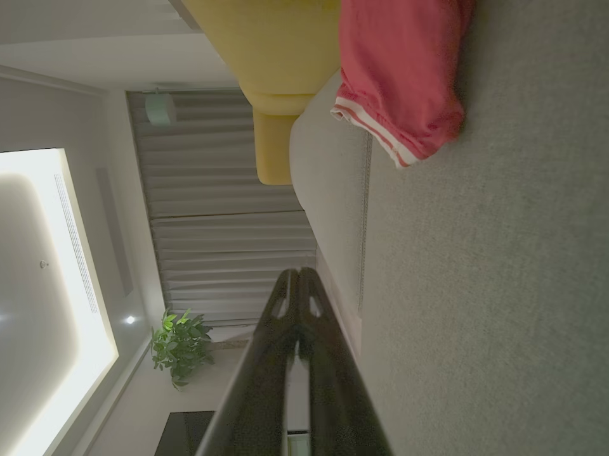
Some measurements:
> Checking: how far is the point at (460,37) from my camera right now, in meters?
About 0.174 m
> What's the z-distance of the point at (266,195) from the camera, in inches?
About 148.8 in
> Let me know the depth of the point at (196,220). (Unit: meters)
About 3.806 m
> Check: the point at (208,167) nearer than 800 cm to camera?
Yes
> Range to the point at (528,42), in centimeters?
About 14.4 cm
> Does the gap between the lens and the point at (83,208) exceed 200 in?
No
